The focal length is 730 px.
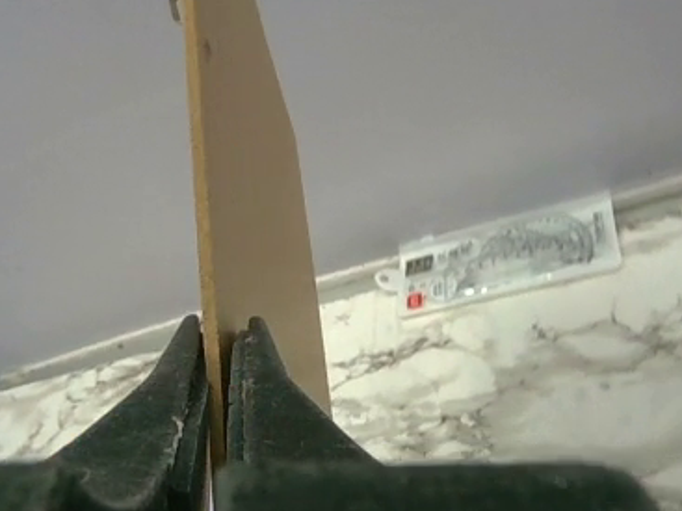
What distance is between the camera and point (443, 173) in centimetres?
58.9

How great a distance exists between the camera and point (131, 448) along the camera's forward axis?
3.17 inches

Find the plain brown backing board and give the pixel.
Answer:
[233,145]

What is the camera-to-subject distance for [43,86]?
0.555 meters

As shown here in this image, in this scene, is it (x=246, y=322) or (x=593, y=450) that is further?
(x=593, y=450)

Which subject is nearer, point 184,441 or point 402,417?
point 184,441

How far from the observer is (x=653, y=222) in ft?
1.811

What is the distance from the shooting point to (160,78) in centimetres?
54.1

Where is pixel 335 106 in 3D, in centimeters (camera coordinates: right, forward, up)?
(-0.5, 55.0, 11.2)

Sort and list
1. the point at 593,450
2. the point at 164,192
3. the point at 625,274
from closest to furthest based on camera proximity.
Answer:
the point at 593,450
the point at 625,274
the point at 164,192

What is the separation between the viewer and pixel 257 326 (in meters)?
0.140

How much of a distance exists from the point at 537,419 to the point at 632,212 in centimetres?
18.3

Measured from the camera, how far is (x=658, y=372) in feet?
1.545

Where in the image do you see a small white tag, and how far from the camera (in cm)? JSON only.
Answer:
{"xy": [502, 255], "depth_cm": 59.3}

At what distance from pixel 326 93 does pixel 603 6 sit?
193 millimetres

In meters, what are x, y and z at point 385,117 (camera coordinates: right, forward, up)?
(0.033, 0.554, 0.104)

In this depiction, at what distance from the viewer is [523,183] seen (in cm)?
59.1

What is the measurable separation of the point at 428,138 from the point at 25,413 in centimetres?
53.6

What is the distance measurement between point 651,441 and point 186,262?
0.425 m
